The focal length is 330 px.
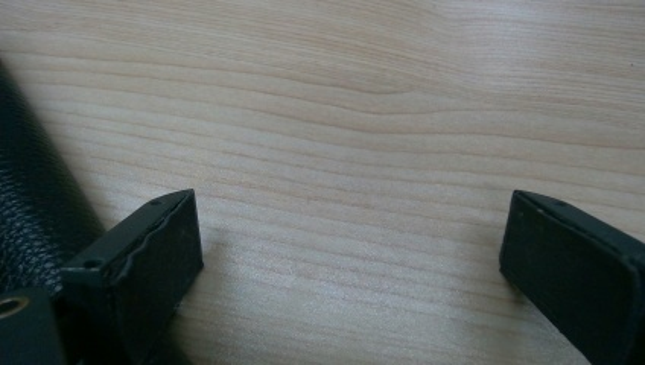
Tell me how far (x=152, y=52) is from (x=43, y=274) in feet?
0.325

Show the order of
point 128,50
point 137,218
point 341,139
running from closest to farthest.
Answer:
1. point 137,218
2. point 341,139
3. point 128,50

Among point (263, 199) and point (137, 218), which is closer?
point (137, 218)

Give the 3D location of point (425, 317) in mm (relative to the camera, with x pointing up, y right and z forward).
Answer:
(-37, 28, 90)

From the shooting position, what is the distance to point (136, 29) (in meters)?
0.143

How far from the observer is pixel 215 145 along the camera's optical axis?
115 mm

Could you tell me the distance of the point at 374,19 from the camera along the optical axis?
0.477 feet

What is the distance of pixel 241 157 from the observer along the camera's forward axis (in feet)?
0.371

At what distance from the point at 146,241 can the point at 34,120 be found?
0.088 metres

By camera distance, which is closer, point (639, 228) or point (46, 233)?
point (46, 233)

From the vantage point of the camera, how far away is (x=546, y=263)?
2.78 inches

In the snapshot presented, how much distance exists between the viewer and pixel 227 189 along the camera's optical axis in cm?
10.8

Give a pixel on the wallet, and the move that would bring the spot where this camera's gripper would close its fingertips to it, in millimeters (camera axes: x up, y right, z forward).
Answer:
(29, 221), offset (-3, -79, -34)

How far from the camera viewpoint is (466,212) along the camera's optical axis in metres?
0.103

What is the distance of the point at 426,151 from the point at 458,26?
6.8cm

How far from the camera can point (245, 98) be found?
4.92 inches

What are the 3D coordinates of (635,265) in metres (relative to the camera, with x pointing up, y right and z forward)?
(-0.014, 0.051, 0.054)

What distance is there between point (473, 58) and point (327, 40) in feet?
0.198
